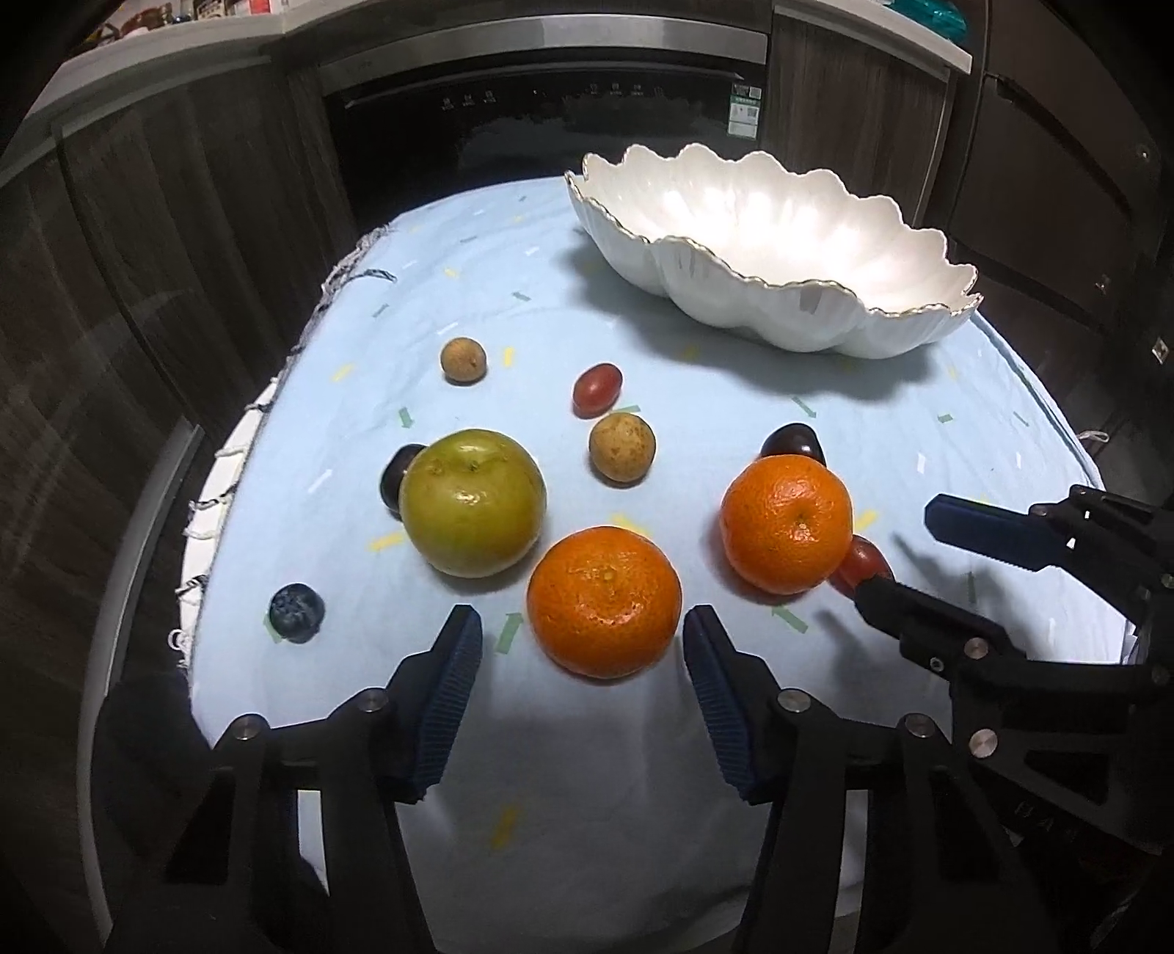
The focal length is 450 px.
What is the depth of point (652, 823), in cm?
10.6
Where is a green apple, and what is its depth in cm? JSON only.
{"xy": [470, 492], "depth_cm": 12.7}
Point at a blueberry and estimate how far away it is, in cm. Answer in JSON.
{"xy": [295, 607], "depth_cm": 13.7}
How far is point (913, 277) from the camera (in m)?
0.237
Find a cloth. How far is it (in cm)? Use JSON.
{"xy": [580, 820], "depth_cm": 10.7}
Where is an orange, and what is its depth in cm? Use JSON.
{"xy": [605, 594], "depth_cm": 11.5}
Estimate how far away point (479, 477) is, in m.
0.130
